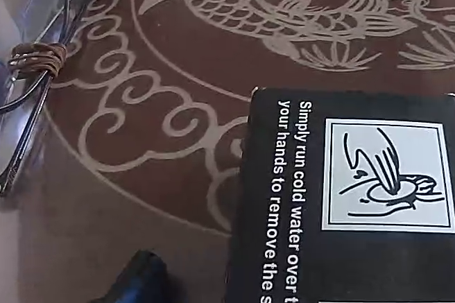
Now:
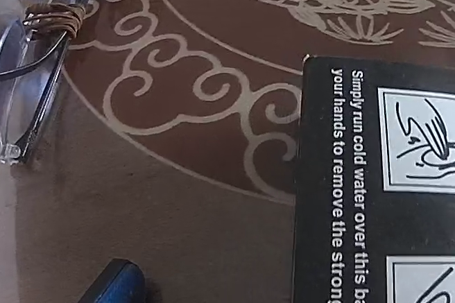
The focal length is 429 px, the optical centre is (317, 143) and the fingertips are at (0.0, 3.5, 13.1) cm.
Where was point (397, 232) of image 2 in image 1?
[333, 275]
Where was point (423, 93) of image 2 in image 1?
[376, 122]
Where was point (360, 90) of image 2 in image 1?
[306, 122]
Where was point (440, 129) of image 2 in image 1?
[391, 160]
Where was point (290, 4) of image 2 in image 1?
[264, 34]
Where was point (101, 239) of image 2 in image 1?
[74, 272]
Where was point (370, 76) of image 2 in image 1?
[322, 106]
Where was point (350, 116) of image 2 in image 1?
[293, 150]
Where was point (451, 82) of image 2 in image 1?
[409, 108]
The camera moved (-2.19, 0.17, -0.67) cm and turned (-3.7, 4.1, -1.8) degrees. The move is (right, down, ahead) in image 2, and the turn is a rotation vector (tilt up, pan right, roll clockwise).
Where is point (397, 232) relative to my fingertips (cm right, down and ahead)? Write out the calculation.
In image 1: (333, 275)
Lens distortion: small
With the camera's turn undone = (333, 275) rotated by (3.7, -4.1, 1.8) degrees = (299, 245)
Shift in x = 299 − 397 = -98 px
Pixels from centre = 299 − 317 = -18 px
Depth = (focal length × move right − pixels from centre × move ahead) / shift = (429 × (-2.19) − (-18) × (-0.67)) / (-98) = (-939.51 − 12.06) / (-98) = -951.57 / (-98) = 9.7 cm
Right of the camera = (x − centre x) × depth / focal length = (397 − 317) × 9.7 / 429 = 1.8 cm
Down from the camera = (y − centre y) × depth / focal length = (232 − 143) × 9.7 / 429 = 2.0 cm
From the fingertips = (right, down, depth) − fingertips = (1.8, 2.0, 9.7) − (0.0, 3.5, 13.1) = (1.8, -1.5, -3.4) cm
Is that point where the fingertips would close? no
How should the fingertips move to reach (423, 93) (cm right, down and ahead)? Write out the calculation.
In image 1: (376, 122)
Lens distortion: small
With the camera's turn undone = (376, 122) rotated by (3.7, -4.1, 1.8) degrees = (346, 96)
Shift in x = 346 − 423 = -77 px
Pixels from centre = 346 − 317 = 29 px
Depth = (focal length × move right − pixels from centre × move ahead) / shift = (429 × (-2.19) − 29 × (-0.67)) / (-77) = (-939.51 − (-19.43)) / (-77) = -920.08 / (-77) = 11.9 cm
Right of the camera = (x − centre x) × depth / focal length = (423 − 317) × 11.9 / 429 = 2.9 cm
Down from the camera = (y − centre y) × depth / focal length = (93 − 143) × 11.9 / 429 = -1.4 cm
From the fingertips = (right, down, depth) − fingertips = (2.9, -1.4, 11.9) − (0.0, 3.5, 13.1) = (2.9, -4.9, -1.2) cm
Is that point where the fingertips would close? no
